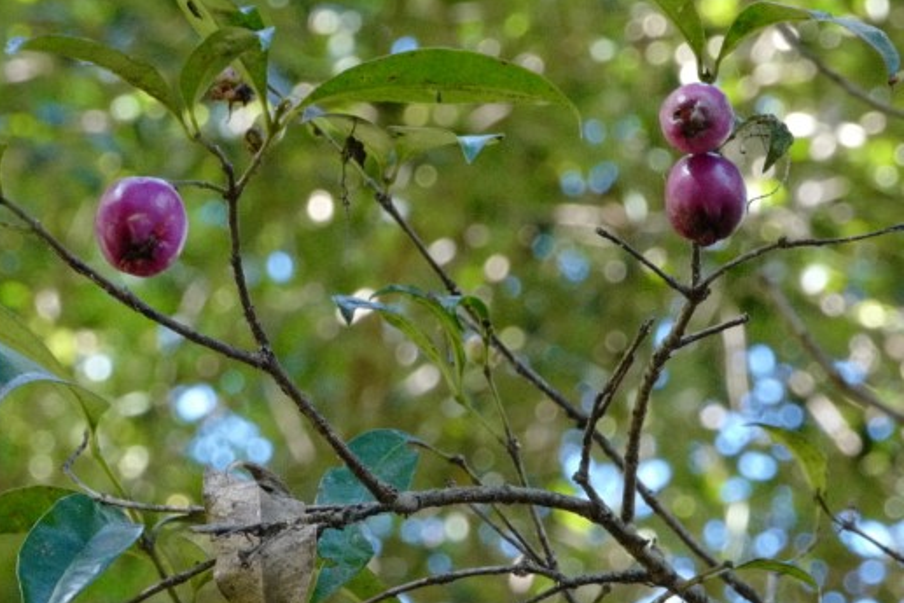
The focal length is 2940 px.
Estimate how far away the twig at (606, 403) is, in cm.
89.0
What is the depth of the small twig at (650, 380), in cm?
89.0
